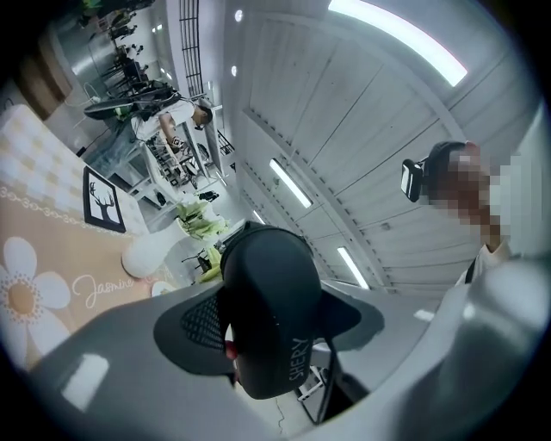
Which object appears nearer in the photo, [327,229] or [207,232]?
[207,232]

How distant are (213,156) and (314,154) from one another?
2.413 meters

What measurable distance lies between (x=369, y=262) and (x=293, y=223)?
2384mm

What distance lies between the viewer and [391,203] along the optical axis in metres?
1.407

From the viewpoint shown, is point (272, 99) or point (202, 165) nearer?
point (272, 99)

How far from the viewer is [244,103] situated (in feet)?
7.442

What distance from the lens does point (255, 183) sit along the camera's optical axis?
4.134 m

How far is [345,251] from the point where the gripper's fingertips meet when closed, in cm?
258.9

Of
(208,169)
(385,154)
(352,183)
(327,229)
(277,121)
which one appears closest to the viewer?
(385,154)

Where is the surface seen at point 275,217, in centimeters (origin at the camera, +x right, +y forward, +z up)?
(16.3, 447.7, -1.9)

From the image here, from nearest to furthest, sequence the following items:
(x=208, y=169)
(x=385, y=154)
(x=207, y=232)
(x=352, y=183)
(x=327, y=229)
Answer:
(x=207, y=232)
(x=385, y=154)
(x=352, y=183)
(x=327, y=229)
(x=208, y=169)

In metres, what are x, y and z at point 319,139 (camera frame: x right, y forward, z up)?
(0.762, 1.756, 1.199)

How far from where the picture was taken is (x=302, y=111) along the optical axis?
1646mm

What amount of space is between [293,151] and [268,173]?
1335mm

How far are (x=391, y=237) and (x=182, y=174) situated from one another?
158.96 inches

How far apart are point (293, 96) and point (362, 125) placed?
1137mm

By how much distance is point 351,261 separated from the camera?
2.191 m

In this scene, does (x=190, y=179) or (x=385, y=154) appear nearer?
(x=385, y=154)

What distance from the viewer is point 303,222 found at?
356.1 cm

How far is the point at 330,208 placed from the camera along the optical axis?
2.202 metres

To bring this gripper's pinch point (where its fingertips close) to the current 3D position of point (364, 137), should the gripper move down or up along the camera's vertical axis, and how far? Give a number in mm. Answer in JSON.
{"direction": "up", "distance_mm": 1029}

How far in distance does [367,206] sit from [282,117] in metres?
2.079

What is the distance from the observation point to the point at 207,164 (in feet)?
10.652

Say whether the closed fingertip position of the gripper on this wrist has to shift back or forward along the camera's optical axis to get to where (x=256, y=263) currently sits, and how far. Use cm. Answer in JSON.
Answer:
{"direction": "back", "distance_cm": 2.8}

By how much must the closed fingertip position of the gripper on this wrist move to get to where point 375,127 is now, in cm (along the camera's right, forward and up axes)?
(119.1, 95.2, 106.7)

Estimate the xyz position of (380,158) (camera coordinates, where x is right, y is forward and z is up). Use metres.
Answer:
(1.354, 1.230, 0.711)

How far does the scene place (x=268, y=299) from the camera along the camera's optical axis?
0.075m
